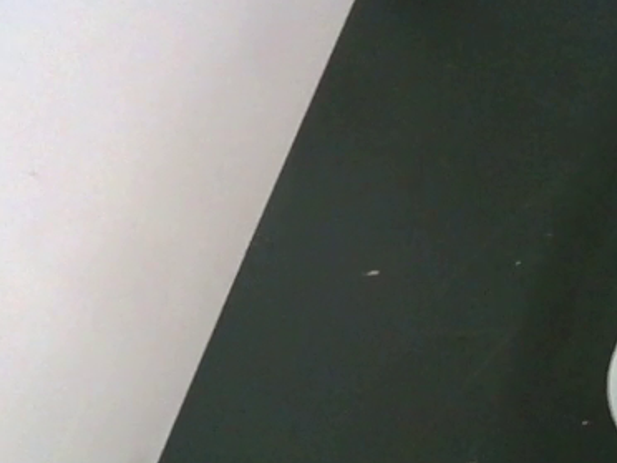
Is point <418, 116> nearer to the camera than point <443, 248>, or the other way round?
point <443, 248>
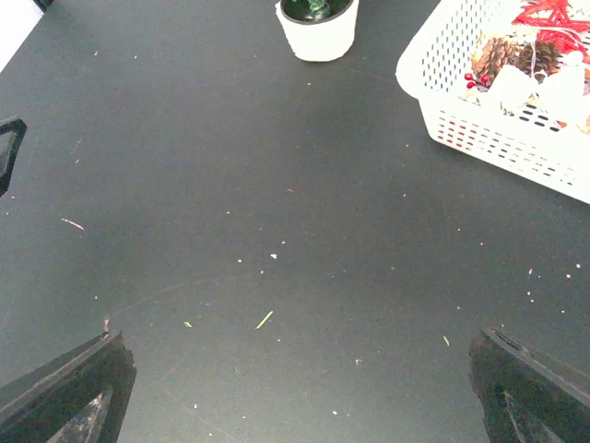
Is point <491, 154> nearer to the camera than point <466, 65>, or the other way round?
point <491, 154>
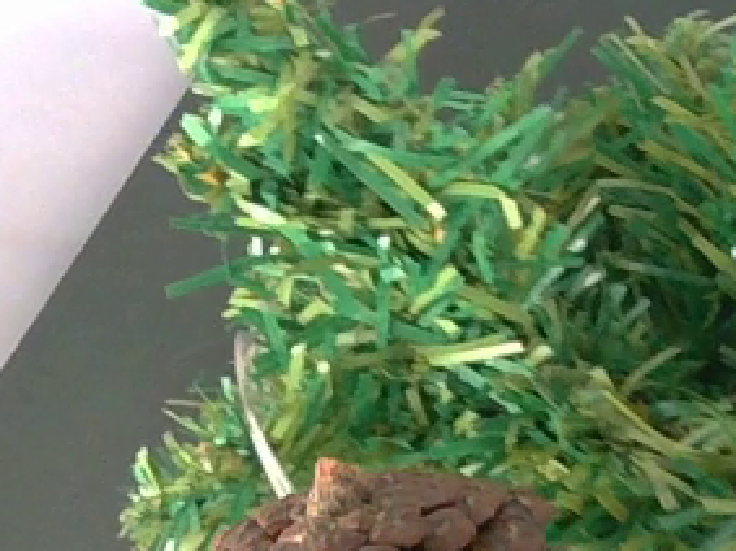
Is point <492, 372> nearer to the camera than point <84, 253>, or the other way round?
point <492, 372>
